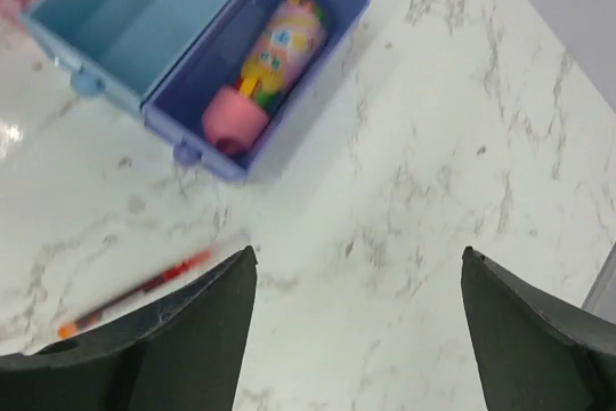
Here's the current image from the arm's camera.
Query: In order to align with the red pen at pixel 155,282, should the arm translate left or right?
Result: left
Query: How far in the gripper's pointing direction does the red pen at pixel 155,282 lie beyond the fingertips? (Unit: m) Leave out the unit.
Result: 0.086
